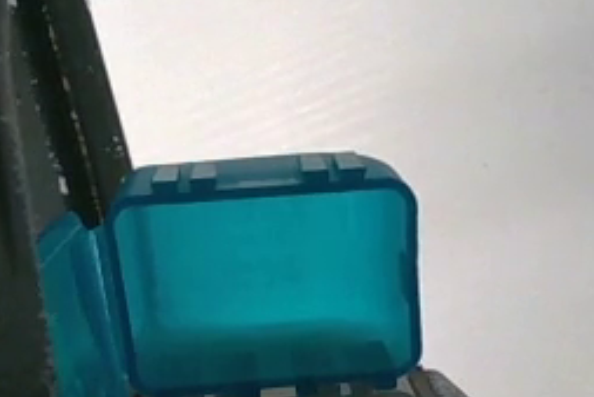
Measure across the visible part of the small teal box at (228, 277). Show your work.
True size ~ 3.8 cm
Edge pixels: (115, 286), (417, 264)
Apparent size = sqrt((417 - 115)**2 + (286 - 264)**2) = 303 px
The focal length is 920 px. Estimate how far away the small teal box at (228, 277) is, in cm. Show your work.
Distance = focal length * true size / apparent size = 920 * 3.8 / 303 = 11.5 cm
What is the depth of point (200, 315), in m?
0.12
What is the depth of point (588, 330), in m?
0.31
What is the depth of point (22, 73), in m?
0.37
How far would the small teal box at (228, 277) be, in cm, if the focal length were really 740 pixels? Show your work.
Distance = focal length * true size / apparent size = 740 * 3.8 / 303 = 9.3 cm
